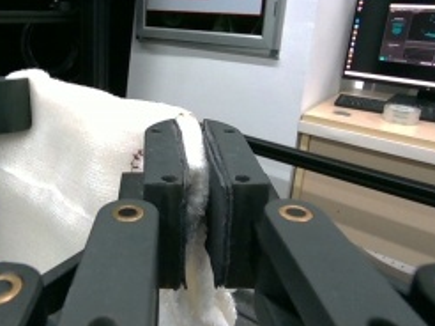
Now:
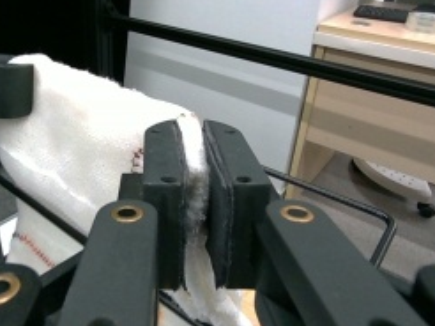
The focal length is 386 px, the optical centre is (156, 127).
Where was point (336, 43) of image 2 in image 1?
[320, 132]
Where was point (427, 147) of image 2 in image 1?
[413, 234]
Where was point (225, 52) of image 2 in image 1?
hidden
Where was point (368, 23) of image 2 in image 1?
[349, 114]
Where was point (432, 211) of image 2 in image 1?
hidden
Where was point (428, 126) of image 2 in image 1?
[413, 213]
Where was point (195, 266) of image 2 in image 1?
moved
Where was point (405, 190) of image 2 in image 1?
[398, 274]
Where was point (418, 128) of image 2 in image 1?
[403, 214]
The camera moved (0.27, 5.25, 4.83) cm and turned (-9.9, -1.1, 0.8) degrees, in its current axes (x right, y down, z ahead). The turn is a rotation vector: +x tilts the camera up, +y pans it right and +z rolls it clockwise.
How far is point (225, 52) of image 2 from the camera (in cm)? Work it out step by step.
Same point in image 1: hidden, so can't triangulate
Depth ≈ 110.4 cm
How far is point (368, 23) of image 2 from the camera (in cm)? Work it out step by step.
Same point in image 1: (349, 114)
Lens distortion: small
Corrected for the turn = (349, 114) rotated by (9.9, 1.1, -0.8) degrees = (362, 43)
Shift in y = 43 - 23 = 20 px
Pixels from centre = 43 - 127 = -84 px
Depth = (focal length × move down - pixels from centre × move ahead) / shift = (386 × 5.25 - (-84) × 4.83) / 20 = (2026.5 - (-405.72)) / 20 = 2432.22 / 20 = 121.6 cm
